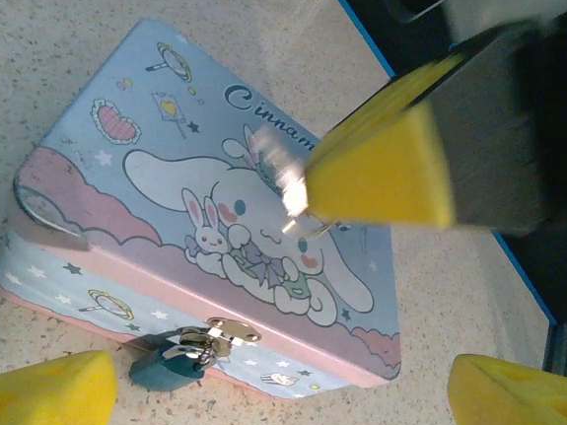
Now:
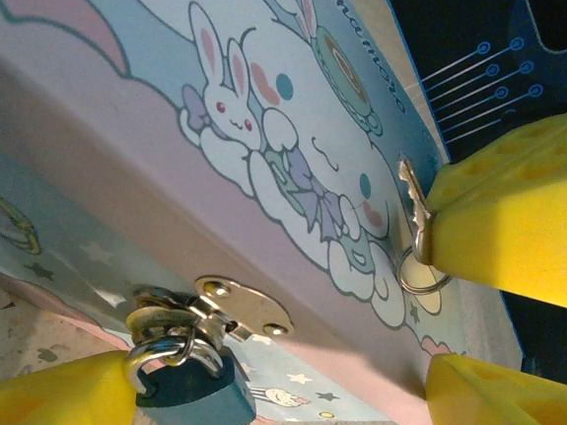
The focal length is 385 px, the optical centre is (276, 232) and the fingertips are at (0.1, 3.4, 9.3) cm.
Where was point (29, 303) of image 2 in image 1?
[128, 345]
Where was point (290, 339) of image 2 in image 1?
[264, 342]
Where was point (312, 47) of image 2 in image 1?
[256, 171]
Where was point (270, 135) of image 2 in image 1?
[233, 241]
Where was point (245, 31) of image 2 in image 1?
[212, 187]
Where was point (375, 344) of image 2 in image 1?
[314, 338]
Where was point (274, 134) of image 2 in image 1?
[235, 239]
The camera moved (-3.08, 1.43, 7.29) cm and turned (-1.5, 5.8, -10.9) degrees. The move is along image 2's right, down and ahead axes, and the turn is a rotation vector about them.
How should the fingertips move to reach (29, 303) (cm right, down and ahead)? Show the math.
Same point in image 1: (128, 345)
Lens distortion: small
Corrected for the turn = (128, 345) rotated by (1.5, -5.8, 10.9) degrees = (64, 304)
Parallax in x = 64 - 29 = 35 px
Pixels from centre = 64 - 276 = -212 px
Depth = (focal length * move right - pixels from centre * move ahead) / parallax = (385 * (-3.08) - (-212) * 7.29) / 35 = (-1185.8 - (-1545.48)) / 35 = 359.68 / 35 = 10.3 cm
Right of the camera = (x - centre x) * depth / focal length = (29 - 276) * 10.3 / 385 = -6.6 cm
Down from the camera = (y - centre y) * depth / focal length = (303 - 232) * 10.3 / 385 = 1.9 cm
From the fingertips = (right, down, depth) - fingertips = (-6.6, 1.9, 10.3) - (0.1, 3.4, 9.3) = (-6.7, -1.5, 1.0) cm
Is that point where the fingertips would close? no
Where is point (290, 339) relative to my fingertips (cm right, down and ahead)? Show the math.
Same point in image 1: (264, 342)
Lens distortion: small
Corrected for the turn = (264, 342) rotated by (1.5, -5.8, 10.9) degrees = (205, 324)
Parallax in x = 205 - 290 = -85 px
Pixels from centre = 205 - 276 = -71 px
Depth = (focal length * move right - pixels from centre * move ahead) / parallax = (385 * (-3.08) - (-71) * 7.29) / (-85) = (-1185.8 - (-517.59)) / (-85) = -668.21 / (-85) = 7.9 cm
Right of the camera = (x - centre x) * depth / focal length = (290 - 276) * 7.9 / 385 = 0.3 cm
Down from the camera = (y - centre y) * depth / focal length = (339 - 232) * 7.9 / 385 = 2.2 cm
From the fingertips = (right, down, depth) - fingertips = (0.3, 2.2, 7.9) - (0.1, 3.4, 9.3) = (0.2, -1.2, -1.4) cm
Is that point where the fingertips would close? maybe
